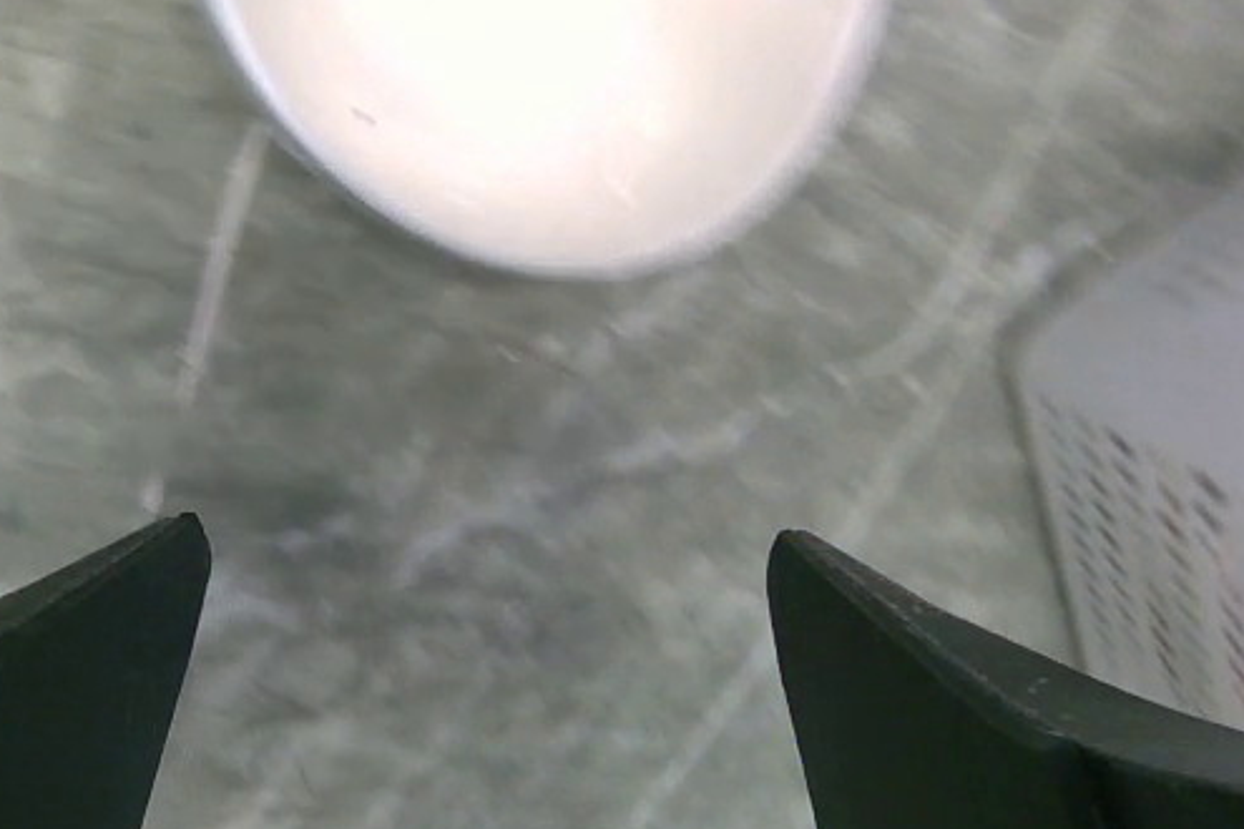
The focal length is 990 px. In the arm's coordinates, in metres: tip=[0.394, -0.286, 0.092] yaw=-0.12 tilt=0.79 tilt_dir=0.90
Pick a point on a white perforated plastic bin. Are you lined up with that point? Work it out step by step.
White perforated plastic bin: pixel (1174, 383)
Spot straight below the gripper: (330, 436)
Error right in the image ≈ 0.186 m
Error up in the image ≈ 0.010 m
Image right, in the arm's axes = (cos(yaw), sin(yaw)) = (cos(-0.12), sin(-0.12)) = (0.993, -0.120)
Image up, in the arm's axes = (-sin(yaw), cos(yaw)) = (0.120, 0.993)
Move = error right × image right + error up × image up = 0.186 × (0.993, -0.120) + 0.010 × (0.120, 0.993) = (0.186, -0.012) m
Target = tip + move = (0.394, -0.286) + (0.186, -0.012) = (0.580, -0.298) m
Length of the move = √(0.186² + (-0.012)²) = 0.186 m
Lined up (within 0.02 m)? 0.186 ≥ 0.02, so no
